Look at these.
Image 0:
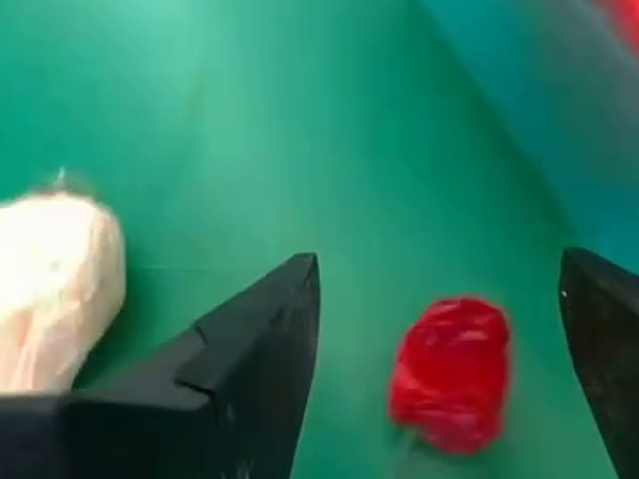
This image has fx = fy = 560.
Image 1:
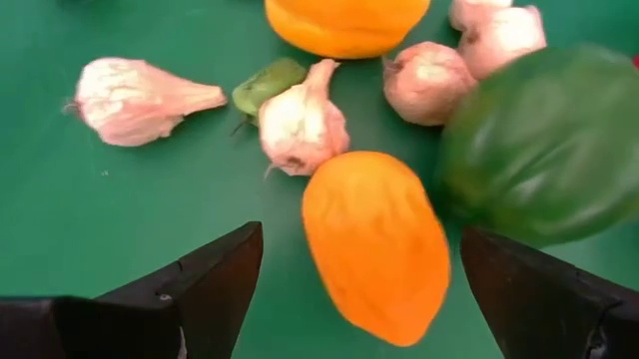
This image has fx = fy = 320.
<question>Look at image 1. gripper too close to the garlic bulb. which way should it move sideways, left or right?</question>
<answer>right</answer>
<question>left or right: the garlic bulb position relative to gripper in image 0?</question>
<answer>left</answer>
